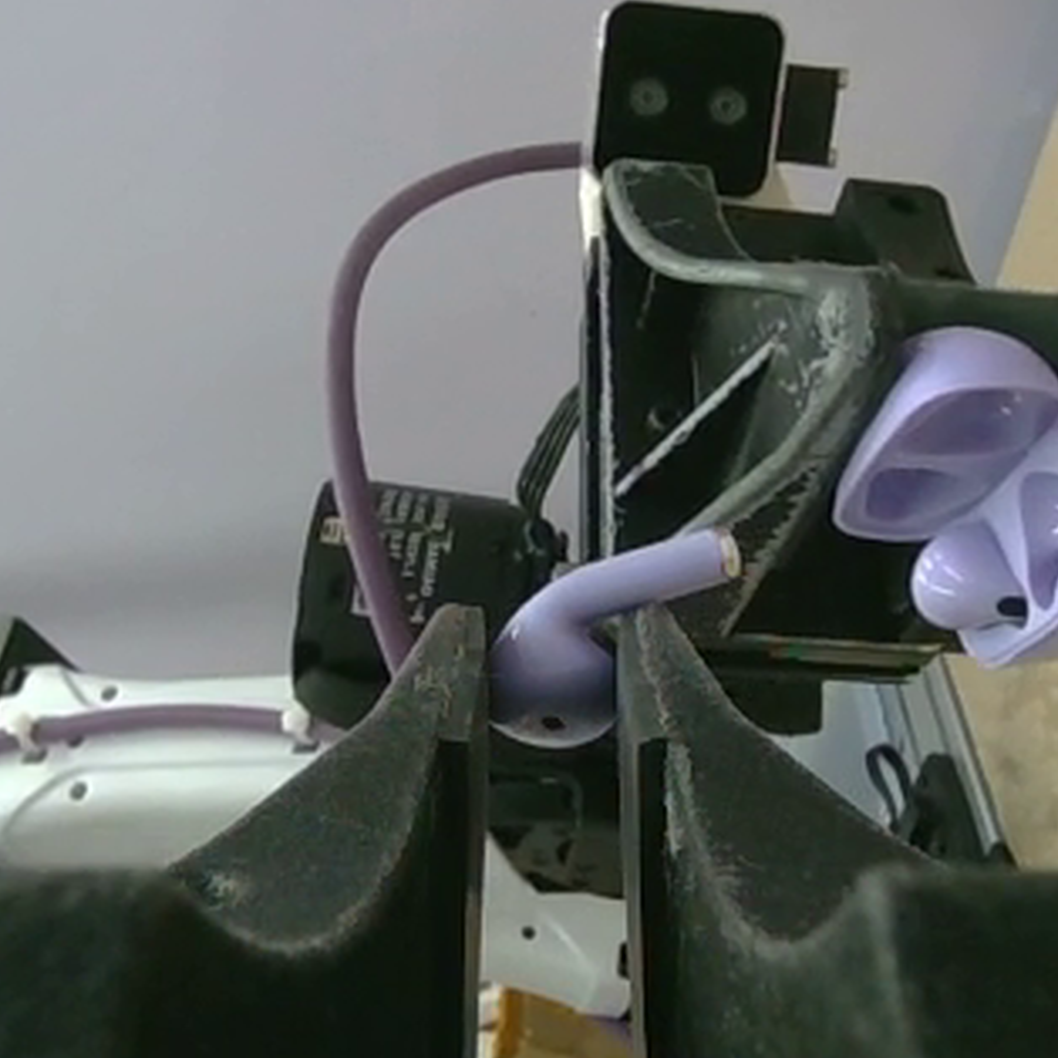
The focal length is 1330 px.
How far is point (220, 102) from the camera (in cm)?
65.8
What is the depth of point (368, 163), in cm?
67.2
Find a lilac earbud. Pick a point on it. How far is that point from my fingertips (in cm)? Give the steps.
Where the fingertips would meet: pixel (557, 626), depth ≈ 15.0 cm
Lilac earbud: pixel (550, 668), depth ≈ 14.5 cm
Forward = object depth - fingertip depth = 14.5 - 15.0 = -0.5 cm
Right of the fingertips ≈ -0.1 cm
Down from the fingertips ≈ 0.4 cm
Distance = √(forward² + right² + down²) = √((-0.5)² + (-0.1)² + 0.4²) = 0.6 cm
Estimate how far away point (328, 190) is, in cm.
68.1
